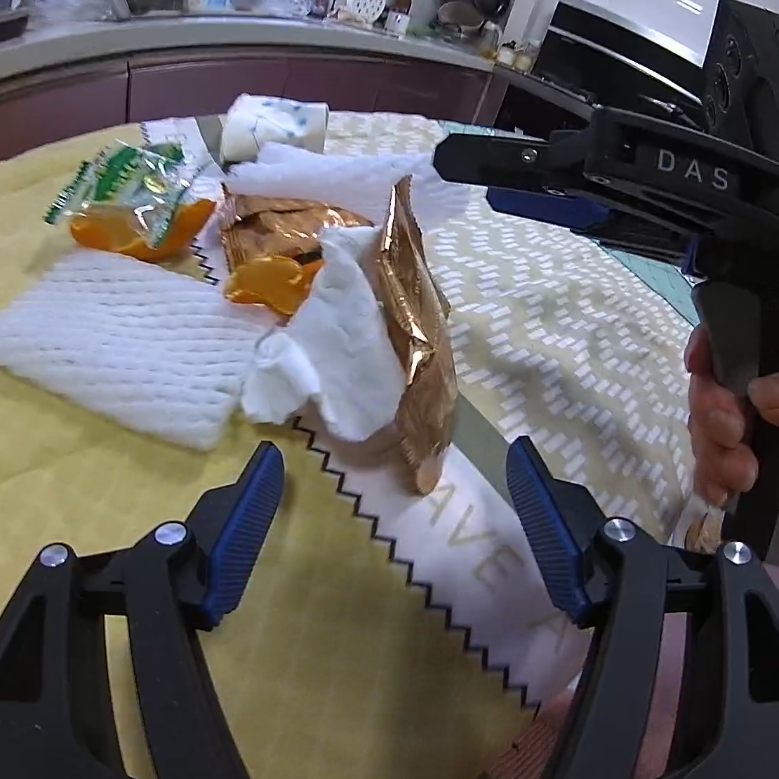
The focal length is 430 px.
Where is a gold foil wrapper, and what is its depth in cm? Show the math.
Location: (415, 308)
Opposite edges: (390, 338), (447, 330)
Apparent size = √((447 - 390)² + (338 - 330)²) = 58 px
Physical size ≈ 1.7 cm
Distance from the camera = focal length · physical size / apparent size = 430 · 1.7 / 58 = 12.6 cm
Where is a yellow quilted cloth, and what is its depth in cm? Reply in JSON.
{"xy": [345, 685], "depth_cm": 8.7}
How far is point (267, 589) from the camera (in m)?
0.10
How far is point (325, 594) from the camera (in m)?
0.11
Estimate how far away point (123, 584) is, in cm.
6.2
